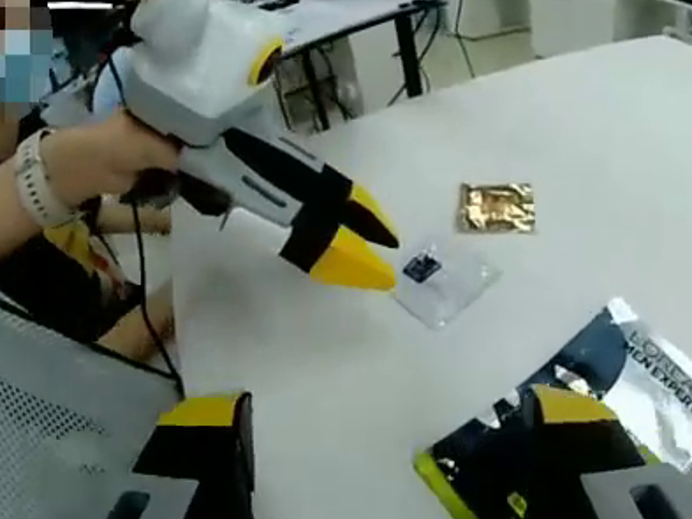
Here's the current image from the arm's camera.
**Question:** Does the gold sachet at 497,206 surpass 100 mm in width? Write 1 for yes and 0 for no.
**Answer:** 0

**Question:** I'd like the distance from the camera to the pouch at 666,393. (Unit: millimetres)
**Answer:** Close to 152 mm.

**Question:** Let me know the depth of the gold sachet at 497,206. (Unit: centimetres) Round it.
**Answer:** It's about 30 cm away.

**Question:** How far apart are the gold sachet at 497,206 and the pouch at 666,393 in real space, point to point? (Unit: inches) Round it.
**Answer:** 8 in or so.

